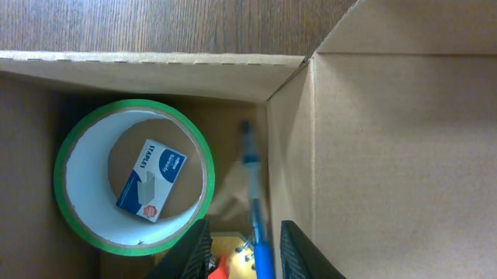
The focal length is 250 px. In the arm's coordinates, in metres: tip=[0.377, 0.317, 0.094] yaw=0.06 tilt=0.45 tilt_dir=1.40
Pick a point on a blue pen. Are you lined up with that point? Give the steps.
Blue pen: pixel (251, 160)
Going straight down, the gripper lands at: (232, 185)
Offset right in the picture ≈ 0.014 m
Offset up in the picture ≈ 0.020 m
Picture right, in the arm's axes = (cos(yaw), sin(yaw)) = (cos(0.06), sin(0.06)) = (0.998, 0.060)
Picture up, in the arm's axes = (-sin(yaw), cos(yaw)) = (-0.060, 0.998)
Move = offset right × picture right + offset up × picture up = 0.014 × (0.998, 0.060) + 0.020 × (-0.060, 0.998) = (0.013, 0.021) m
Target = tip + move = (0.377, 0.317) + (0.013, 0.021) = (0.390, 0.338) m
Length of the move = √(0.013² + 0.021²) = 0.025 m
Lined up (within 0.02 m)? 0.025 ≥ 0.02, so no
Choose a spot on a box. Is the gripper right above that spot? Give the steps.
Box: pixel (159, 163)
Going straight down, the gripper lands at: (232, 185)
Offset right in the picture ≈ -0.052 m
Offset up in the picture ≈ 0.018 m
Picture right, in the arm's axes = (cos(yaw), sin(yaw)) = (cos(0.06), sin(0.06)) = (0.998, 0.060)
Picture up, in the arm's axes = (-sin(yaw), cos(yaw)) = (-0.060, 0.998)
Move = offset right × picture right + offset up × picture up = -0.052 × (0.998, 0.060) + 0.018 × (-0.060, 0.998) = (-0.053, 0.015) m
Target = tip + move = (0.377, 0.317) + (-0.053, 0.015) = (0.324, 0.332) m
Length of the move = √((-0.053)² + 0.015²) = 0.055 m
Lined up (within 0.02 m)? 0.055 ≥ 0.02, so no
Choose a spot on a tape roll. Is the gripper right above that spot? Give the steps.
Tape roll: pixel (126, 235)
Going straight down, the gripper lands at: (232, 185)
Offset right in the picture ≈ -0.066 m
Offset up in the picture ≈ -0.023 m
Picture right, in the arm's axes = (cos(yaw), sin(yaw)) = (cos(0.06), sin(0.06)) = (0.998, 0.060)
Picture up, in the arm's axes = (-sin(yaw), cos(yaw)) = (-0.060, 0.998)
Move = offset right × picture right + offset up × picture up = -0.066 × (0.998, 0.060) + (-0.023) × (-0.060, 0.998) = (-0.064, -0.027) m
Target = tip + move = (0.377, 0.317) + (-0.064, -0.027) = (0.313, 0.290) m
Length of the move = √((-0.064)² + (-0.027)²) = 0.069 m
Lined up (within 0.02 m)? 0.069 ≥ 0.02, so no
